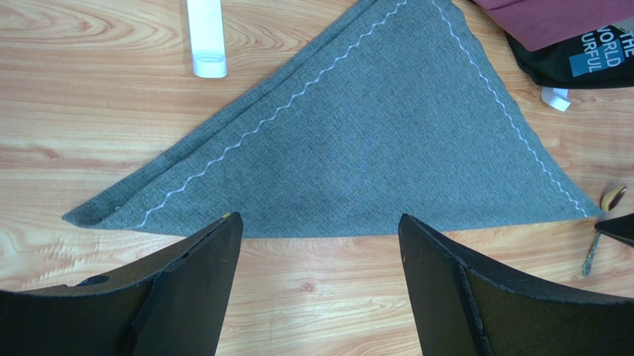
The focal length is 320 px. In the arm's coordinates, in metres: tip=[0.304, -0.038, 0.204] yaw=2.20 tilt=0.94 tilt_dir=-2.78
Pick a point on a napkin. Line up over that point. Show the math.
Napkin: at (372, 141)
Spot straight below the gripper: (256, 202)
Error right in the image ≈ 0.134 m
Error up in the image ≈ 0.072 m
Image right, in the arm's axes = (cos(yaw), sin(yaw)) = (cos(2.20), sin(2.20)) = (-0.589, 0.808)
Image up, in the arm's axes = (-sin(yaw), cos(yaw)) = (-0.808, -0.589)
Move = error right * image right + error up * image up = 0.134 * (-0.589, 0.808) + 0.072 * (-0.808, -0.589) = (-0.137, 0.066) m
Target = tip + move = (0.304, -0.038) + (-0.137, 0.066) = (0.167, 0.028) m
Distance to move = sqrt((-0.137)^2 + 0.066^2) = 0.152 m
Lined up before moving (within 0.02 m)? 0.152 >= 0.02, so no
